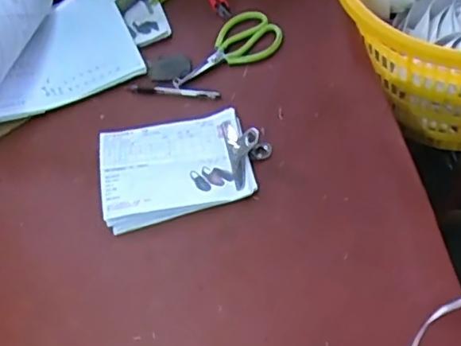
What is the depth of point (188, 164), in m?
0.80
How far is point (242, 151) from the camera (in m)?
0.78
